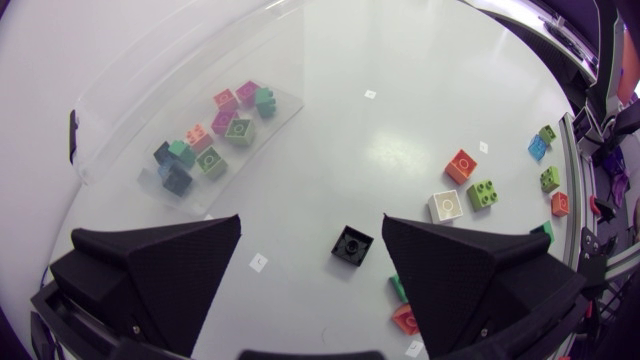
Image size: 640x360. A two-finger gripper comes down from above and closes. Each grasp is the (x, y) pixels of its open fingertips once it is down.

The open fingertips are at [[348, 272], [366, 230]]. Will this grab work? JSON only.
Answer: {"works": true}

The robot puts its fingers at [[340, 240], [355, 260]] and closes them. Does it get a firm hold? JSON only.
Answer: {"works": false, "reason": "too_narrow"}

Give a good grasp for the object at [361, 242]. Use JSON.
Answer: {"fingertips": [[329, 236], [374, 259]]}

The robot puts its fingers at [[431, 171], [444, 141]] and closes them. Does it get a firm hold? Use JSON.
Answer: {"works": false, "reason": "misses"}

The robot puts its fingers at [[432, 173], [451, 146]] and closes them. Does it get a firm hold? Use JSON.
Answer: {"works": false, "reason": "slips"}

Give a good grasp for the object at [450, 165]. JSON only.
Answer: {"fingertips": [[441, 186], [466, 150]]}

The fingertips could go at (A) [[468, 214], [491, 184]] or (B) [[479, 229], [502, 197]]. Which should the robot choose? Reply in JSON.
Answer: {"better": "A", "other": "slips"}

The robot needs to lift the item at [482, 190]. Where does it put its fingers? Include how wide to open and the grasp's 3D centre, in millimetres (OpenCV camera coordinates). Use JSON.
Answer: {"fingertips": [[459, 205], [502, 198]], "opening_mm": 76, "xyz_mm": [216, 48, 222]}

